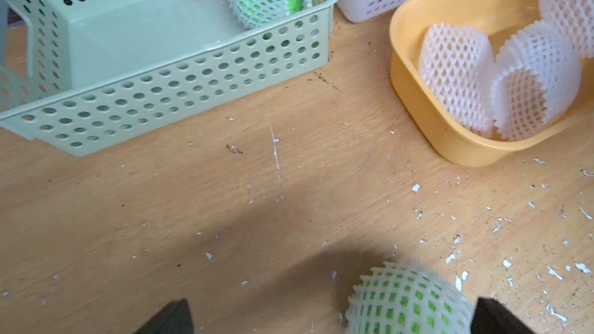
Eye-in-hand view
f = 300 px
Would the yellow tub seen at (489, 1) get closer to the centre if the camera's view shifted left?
no
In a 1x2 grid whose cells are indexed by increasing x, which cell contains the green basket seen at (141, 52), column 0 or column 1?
column 0
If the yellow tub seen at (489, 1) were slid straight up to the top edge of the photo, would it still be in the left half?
no
